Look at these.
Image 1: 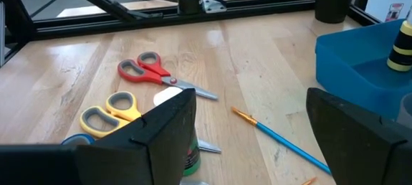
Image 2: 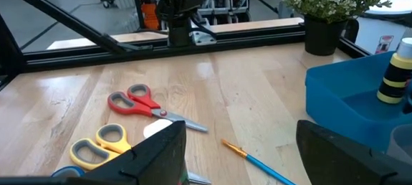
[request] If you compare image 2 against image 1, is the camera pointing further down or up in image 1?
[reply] down
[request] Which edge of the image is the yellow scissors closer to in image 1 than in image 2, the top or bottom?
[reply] top
